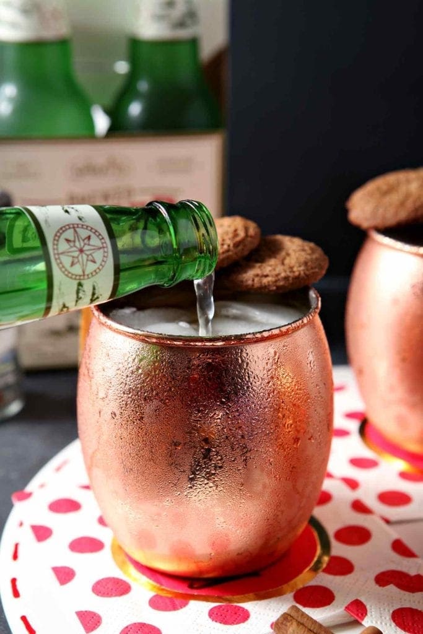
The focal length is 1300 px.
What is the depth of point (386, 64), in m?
0.702
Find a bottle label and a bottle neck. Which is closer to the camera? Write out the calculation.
Bottle label: at (75, 256), depth ≈ 42.7 cm
Bottle neck: at (164, 60), depth ≈ 70.9 cm
Comparison: 42.7 < 70.9
Closer to the camera: bottle label
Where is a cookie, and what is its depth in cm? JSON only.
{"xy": [277, 267], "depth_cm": 48.1}
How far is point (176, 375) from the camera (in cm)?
44.0
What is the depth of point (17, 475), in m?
0.588
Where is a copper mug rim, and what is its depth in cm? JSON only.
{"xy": [213, 340], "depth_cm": 43.6}
